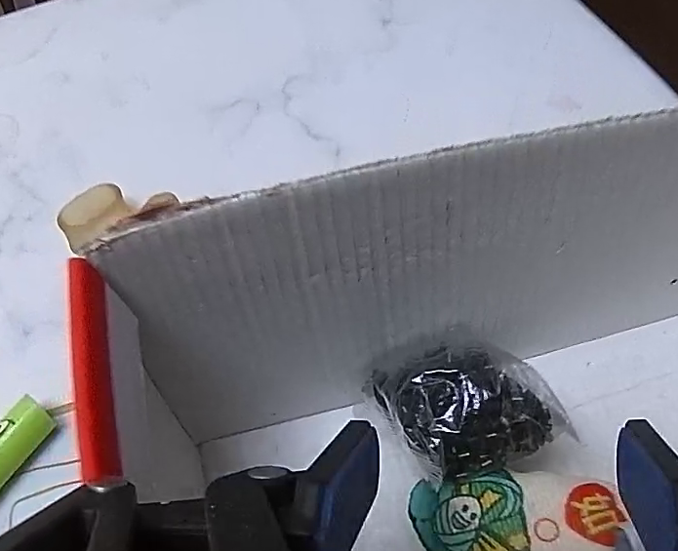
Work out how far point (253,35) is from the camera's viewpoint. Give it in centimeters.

39.7 cm.

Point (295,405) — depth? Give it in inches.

9.8 in.

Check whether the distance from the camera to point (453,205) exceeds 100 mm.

Yes.

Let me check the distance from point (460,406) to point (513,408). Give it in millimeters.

15 mm.

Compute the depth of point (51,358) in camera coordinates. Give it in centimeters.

28.5 cm.

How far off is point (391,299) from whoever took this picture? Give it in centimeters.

21.6 cm.

